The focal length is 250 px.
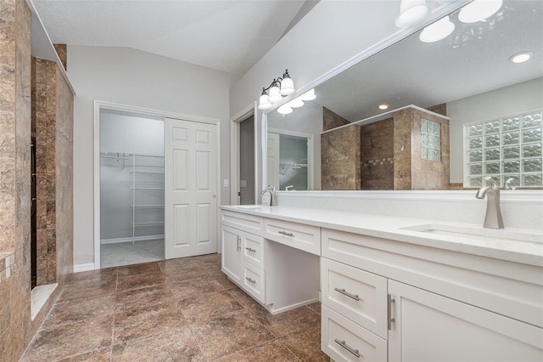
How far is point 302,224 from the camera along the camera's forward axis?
1.58 metres

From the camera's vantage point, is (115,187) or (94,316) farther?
(115,187)

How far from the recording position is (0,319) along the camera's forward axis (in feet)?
4.15

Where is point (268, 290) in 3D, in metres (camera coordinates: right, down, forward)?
(-0.02, 0.85, 1.98)

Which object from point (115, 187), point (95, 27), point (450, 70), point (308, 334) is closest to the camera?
point (450, 70)

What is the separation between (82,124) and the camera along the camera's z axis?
311cm

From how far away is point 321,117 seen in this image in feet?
7.32

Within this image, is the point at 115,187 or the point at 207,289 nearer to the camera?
the point at 207,289

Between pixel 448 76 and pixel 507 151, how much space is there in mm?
485

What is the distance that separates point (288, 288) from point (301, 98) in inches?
67.7

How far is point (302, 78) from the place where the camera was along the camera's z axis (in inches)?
95.8

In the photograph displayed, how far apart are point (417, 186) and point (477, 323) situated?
2.77 ft

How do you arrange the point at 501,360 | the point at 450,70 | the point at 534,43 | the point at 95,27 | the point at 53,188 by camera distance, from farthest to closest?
the point at 95,27 > the point at 53,188 > the point at 450,70 > the point at 534,43 > the point at 501,360

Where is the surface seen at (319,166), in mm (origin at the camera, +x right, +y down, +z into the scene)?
(425, -132, 2256)

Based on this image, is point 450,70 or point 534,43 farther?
point 450,70

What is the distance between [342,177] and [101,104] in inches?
121

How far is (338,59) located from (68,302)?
3.07m

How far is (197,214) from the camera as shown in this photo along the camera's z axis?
3814 mm

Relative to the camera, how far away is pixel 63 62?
3.01 metres

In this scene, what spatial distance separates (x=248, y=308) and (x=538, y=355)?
1768mm

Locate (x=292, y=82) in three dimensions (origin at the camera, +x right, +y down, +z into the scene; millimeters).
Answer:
(200, -949, 2443)

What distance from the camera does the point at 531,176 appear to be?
1062 mm

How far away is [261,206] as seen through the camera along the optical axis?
2850mm
